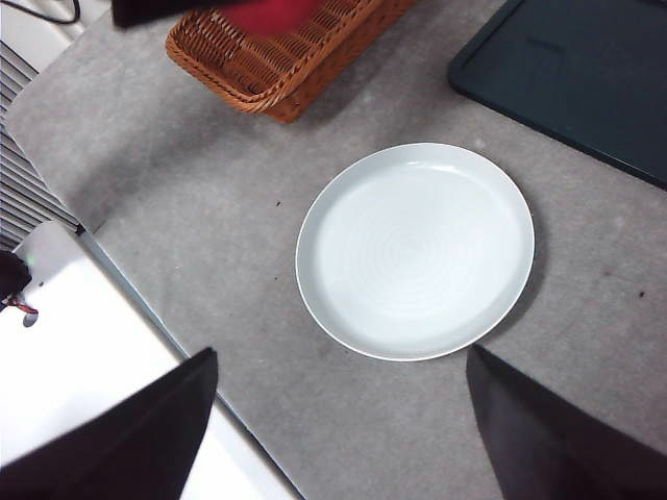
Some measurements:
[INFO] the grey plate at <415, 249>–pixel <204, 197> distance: 23.1 centimetres
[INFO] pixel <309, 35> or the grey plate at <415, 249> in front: the grey plate at <415, 249>
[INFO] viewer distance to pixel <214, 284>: 43.1 centimetres
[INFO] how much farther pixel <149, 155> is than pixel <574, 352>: 22.2 centimetres
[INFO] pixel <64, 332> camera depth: 46.8 centimetres
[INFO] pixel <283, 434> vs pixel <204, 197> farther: pixel <204, 197>
